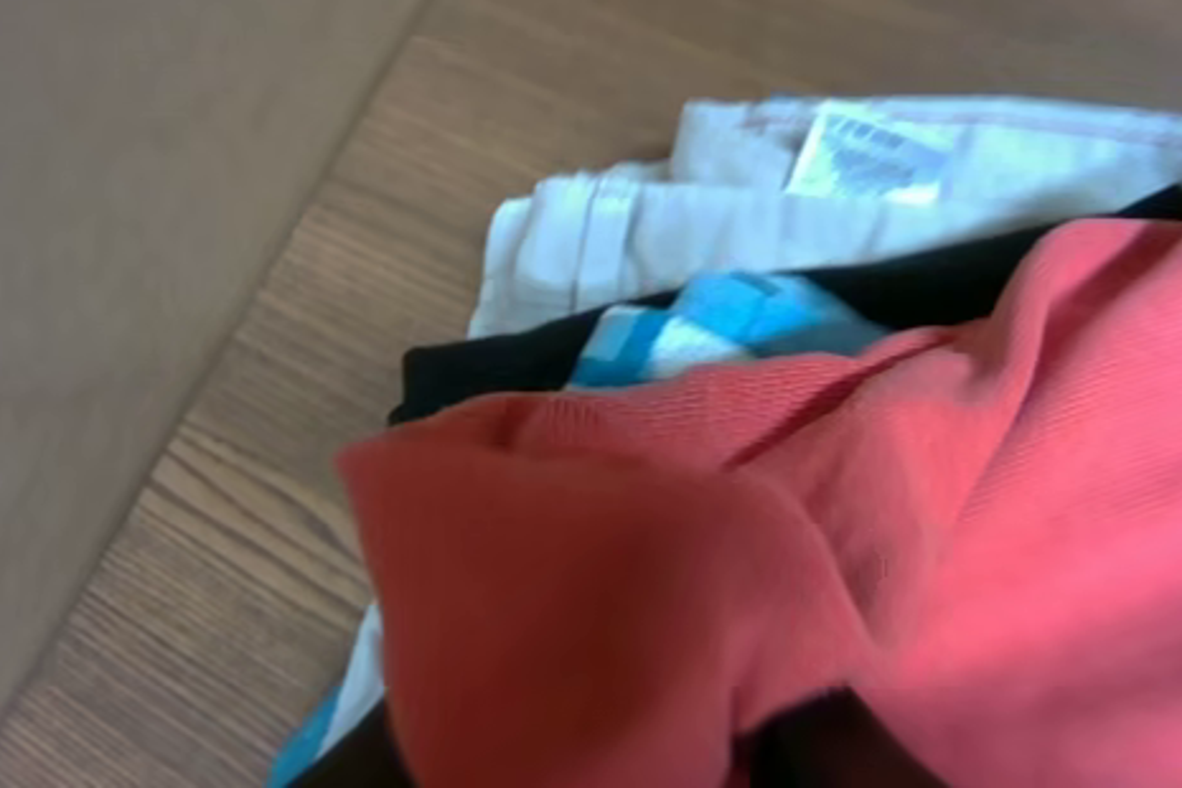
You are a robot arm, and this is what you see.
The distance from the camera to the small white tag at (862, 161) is 22.4 cm.
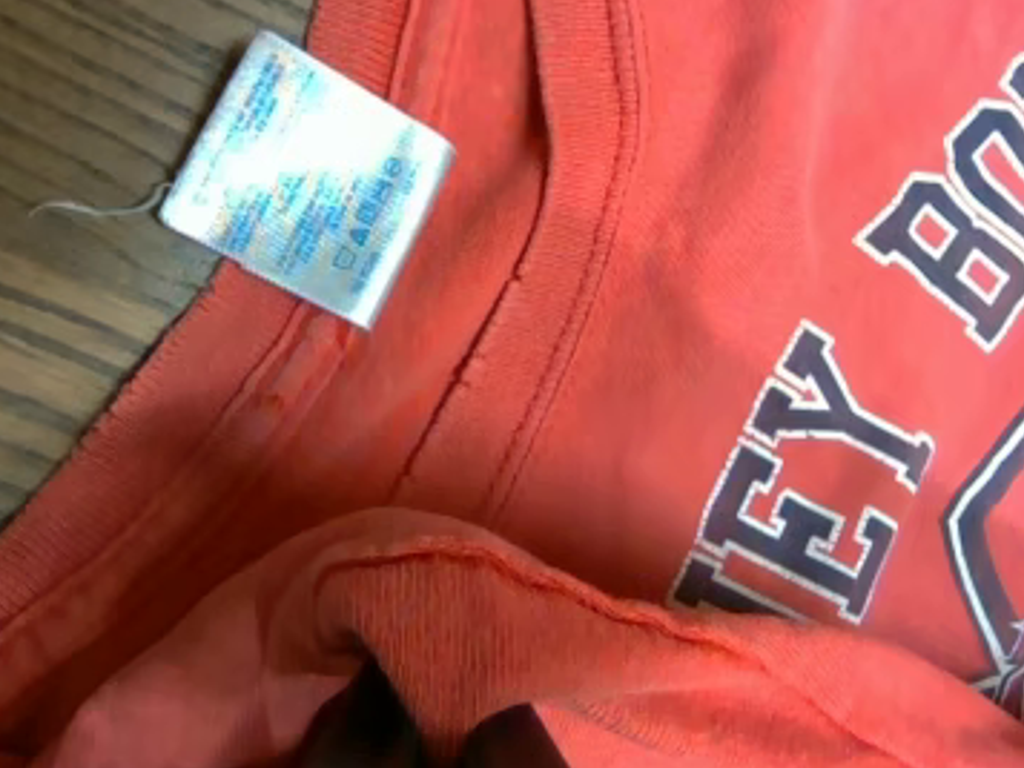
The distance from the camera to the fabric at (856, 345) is 18.3 cm.
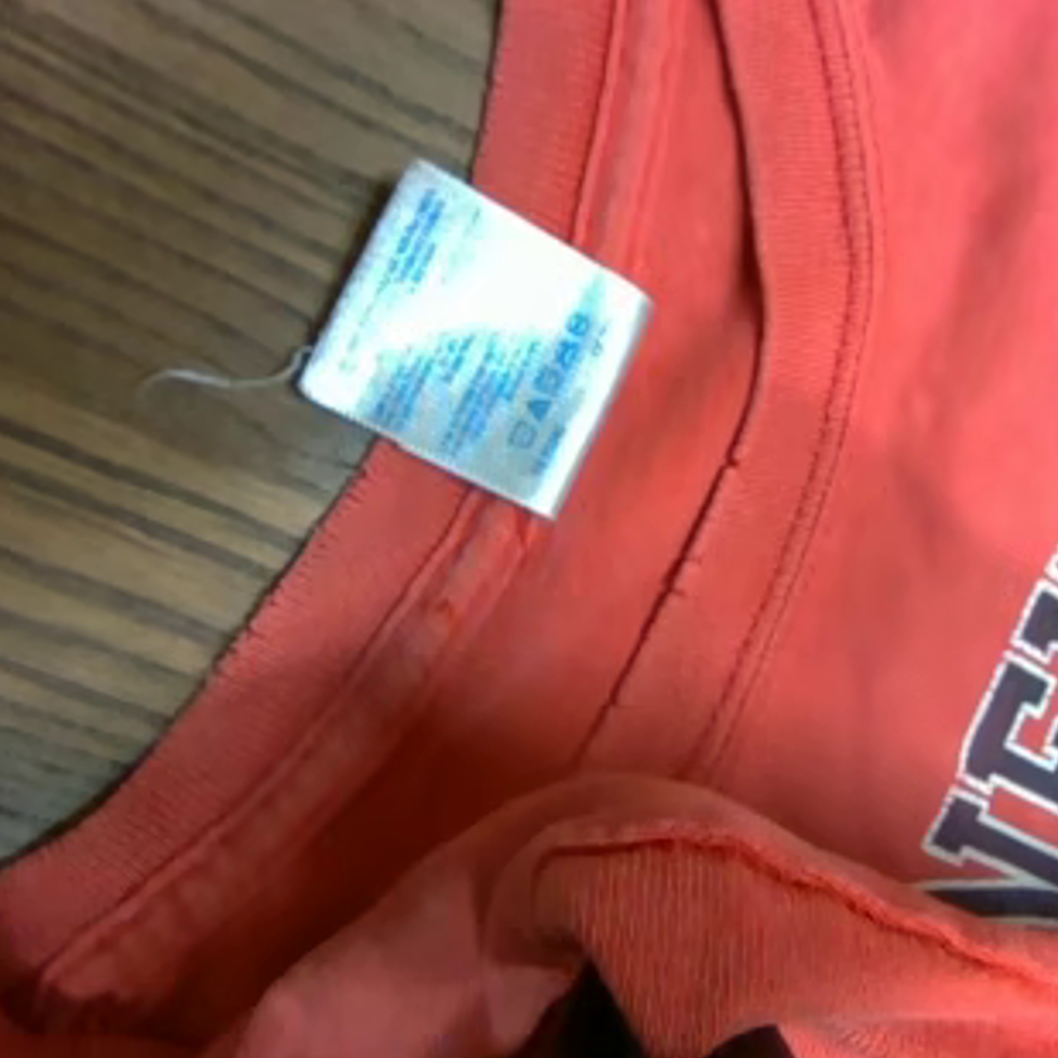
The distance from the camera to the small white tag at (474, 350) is 14.4 cm.
